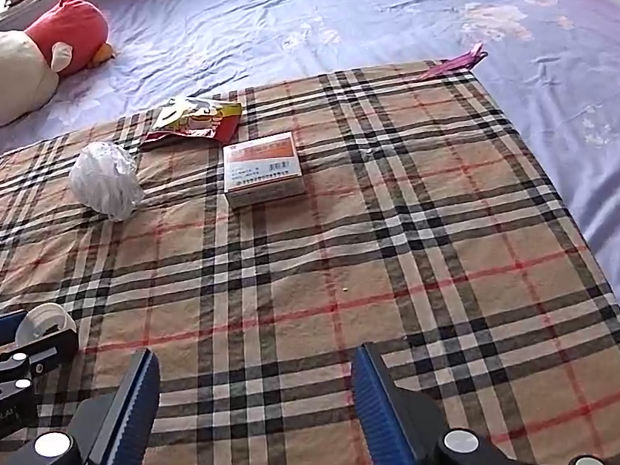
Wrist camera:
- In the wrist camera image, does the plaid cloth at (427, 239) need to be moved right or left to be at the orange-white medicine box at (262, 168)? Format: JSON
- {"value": "left"}
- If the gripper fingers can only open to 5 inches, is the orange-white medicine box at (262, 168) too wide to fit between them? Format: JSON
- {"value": false}
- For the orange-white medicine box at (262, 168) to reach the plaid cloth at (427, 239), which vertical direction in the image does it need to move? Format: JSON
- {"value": "down"}
